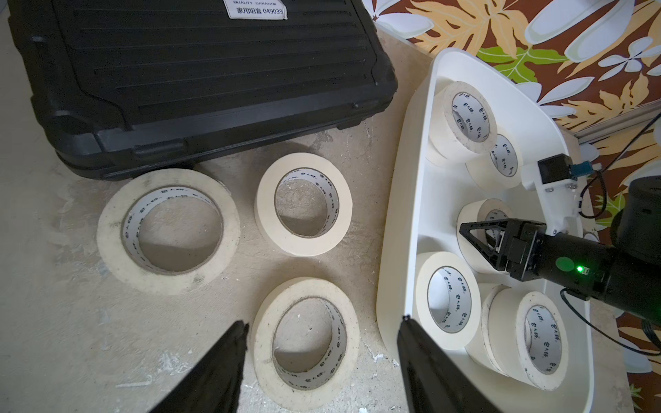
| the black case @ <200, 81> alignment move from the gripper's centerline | left 11.8 cm, up 8.5 cm |
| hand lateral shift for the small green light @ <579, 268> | right 27.1 cm |
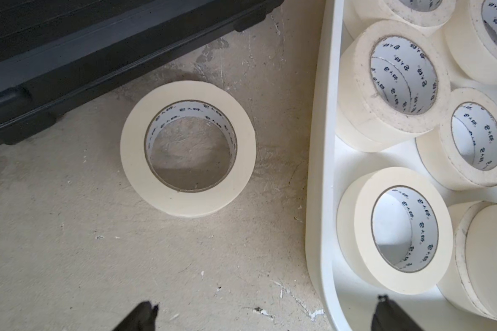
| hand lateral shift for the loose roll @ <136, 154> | left 11.2 cm |
